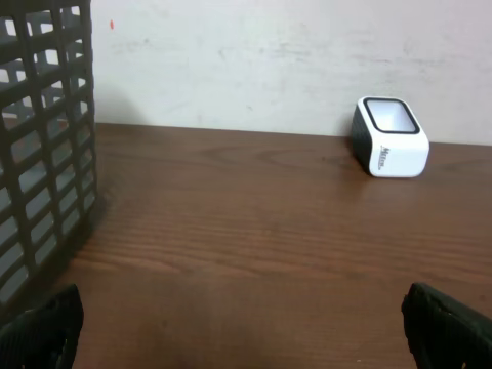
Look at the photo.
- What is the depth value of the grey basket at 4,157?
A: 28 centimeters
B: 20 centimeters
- B
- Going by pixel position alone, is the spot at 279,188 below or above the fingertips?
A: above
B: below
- A
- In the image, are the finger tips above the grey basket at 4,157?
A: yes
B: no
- B
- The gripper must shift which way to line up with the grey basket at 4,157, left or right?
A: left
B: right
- A
